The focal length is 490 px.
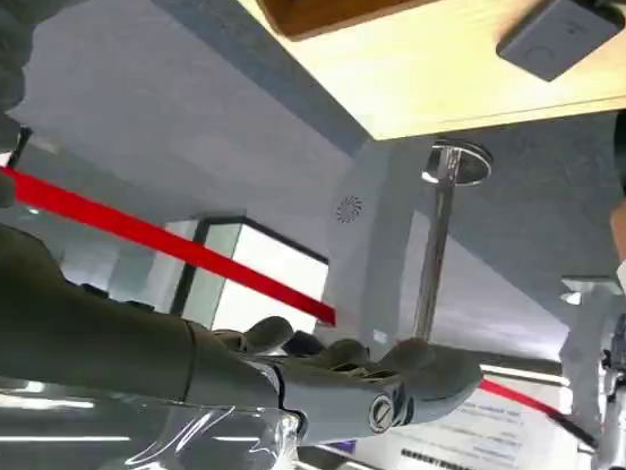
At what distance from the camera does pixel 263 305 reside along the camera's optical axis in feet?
11.79

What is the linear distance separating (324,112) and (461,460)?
267.54 inches

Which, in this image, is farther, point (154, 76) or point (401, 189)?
point (154, 76)

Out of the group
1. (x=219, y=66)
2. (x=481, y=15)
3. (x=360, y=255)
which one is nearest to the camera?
(x=481, y=15)

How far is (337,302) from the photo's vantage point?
4.479ft

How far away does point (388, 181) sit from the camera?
1431 mm

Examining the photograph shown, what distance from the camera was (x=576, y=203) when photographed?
7.022 ft

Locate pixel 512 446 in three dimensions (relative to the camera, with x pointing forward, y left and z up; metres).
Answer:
(6.748, -2.818, -2.990)

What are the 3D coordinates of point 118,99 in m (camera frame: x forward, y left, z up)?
(2.308, 0.894, 0.630)

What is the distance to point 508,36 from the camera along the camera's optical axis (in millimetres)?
339

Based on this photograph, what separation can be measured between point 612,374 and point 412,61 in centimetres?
161.8

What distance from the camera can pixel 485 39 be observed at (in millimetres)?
351

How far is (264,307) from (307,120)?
1872 mm

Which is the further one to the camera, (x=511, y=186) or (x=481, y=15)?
(x=511, y=186)

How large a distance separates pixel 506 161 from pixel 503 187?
0.24m

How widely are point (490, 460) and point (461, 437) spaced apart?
1.730 ft

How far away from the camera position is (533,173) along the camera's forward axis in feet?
6.55

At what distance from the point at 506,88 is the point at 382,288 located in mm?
1014

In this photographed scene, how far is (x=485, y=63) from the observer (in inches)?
14.80

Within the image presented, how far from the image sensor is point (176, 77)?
78.95 inches

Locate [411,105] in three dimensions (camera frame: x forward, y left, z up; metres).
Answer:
(0.455, -0.093, 0.122)

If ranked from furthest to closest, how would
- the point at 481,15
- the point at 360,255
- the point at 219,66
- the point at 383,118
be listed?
the point at 219,66, the point at 360,255, the point at 383,118, the point at 481,15
